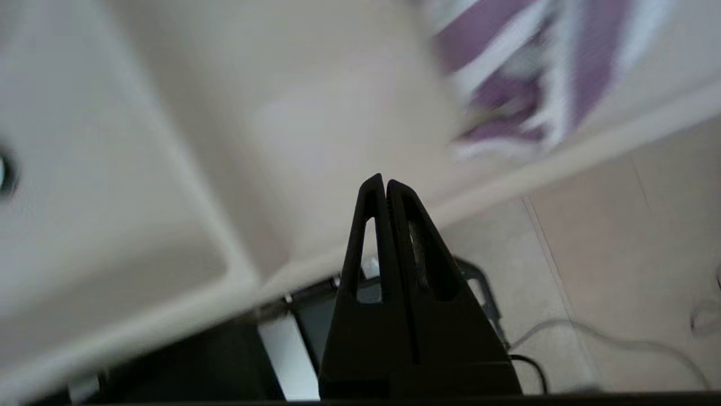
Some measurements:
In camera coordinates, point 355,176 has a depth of 12.2 inches.
